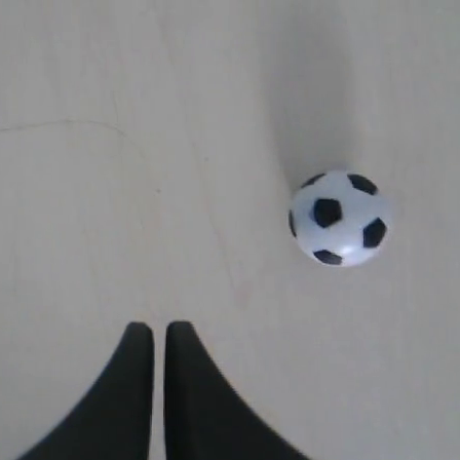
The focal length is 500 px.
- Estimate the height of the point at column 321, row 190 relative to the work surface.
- 2.3 centimetres
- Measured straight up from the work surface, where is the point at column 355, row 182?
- 2.5 centimetres
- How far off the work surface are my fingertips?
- 8.9 centimetres
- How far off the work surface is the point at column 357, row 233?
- 3.3 centimetres
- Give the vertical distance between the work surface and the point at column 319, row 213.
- 2.7 centimetres
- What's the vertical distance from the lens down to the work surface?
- 20.6 centimetres
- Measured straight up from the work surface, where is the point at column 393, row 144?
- 0.0 centimetres
